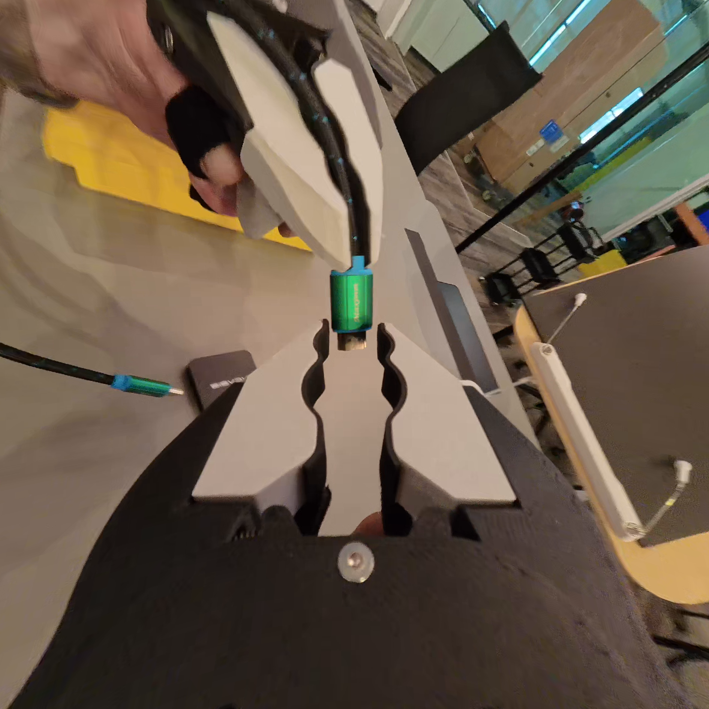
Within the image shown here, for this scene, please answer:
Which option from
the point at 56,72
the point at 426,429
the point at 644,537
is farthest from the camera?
the point at 644,537

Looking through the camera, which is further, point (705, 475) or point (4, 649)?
point (705, 475)

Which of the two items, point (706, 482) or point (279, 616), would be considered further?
point (706, 482)

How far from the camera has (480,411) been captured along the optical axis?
8.5cm

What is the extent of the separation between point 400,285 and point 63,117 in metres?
0.450

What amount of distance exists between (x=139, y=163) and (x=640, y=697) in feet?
1.330

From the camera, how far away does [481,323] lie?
2.243ft

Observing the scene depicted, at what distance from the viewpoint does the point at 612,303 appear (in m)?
0.365

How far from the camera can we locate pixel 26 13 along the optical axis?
147mm

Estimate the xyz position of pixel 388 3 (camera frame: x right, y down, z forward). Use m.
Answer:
(0.435, -4.398, 3.769)

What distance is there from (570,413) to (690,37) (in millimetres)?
5615

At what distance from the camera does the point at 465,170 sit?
11.695ft

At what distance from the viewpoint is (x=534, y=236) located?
13.605ft

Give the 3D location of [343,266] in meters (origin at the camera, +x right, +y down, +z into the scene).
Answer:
(-0.004, -0.036, 0.122)

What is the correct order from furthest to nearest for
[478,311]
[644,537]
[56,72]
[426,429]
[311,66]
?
[478,311] → [644,537] → [56,72] → [311,66] → [426,429]

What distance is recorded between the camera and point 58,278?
256 mm

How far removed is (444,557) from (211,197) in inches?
7.81

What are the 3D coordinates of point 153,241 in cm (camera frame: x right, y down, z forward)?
(-21.0, -11.9, 31.7)

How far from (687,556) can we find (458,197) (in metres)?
3.341

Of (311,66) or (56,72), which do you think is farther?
(56,72)

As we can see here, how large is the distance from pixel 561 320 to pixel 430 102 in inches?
46.25

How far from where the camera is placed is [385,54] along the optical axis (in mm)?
3566

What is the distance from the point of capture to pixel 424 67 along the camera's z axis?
14.305 ft
